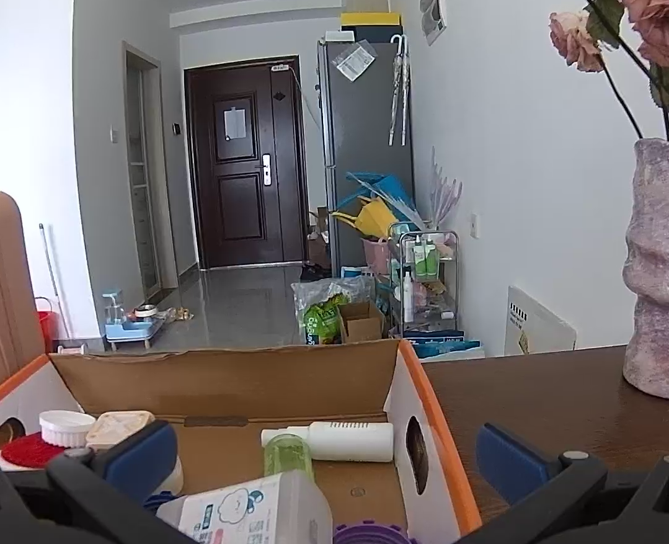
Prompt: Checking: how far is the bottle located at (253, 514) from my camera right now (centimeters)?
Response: 17.6 centimeters

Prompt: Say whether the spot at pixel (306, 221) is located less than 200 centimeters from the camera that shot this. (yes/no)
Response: no

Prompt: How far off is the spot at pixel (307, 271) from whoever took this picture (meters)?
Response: 4.114 meters

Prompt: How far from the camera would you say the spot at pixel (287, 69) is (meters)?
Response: 4.250 meters

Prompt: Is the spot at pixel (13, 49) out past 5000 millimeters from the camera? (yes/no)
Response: no

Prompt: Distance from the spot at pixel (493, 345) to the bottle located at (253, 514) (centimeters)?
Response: 145.8 centimeters

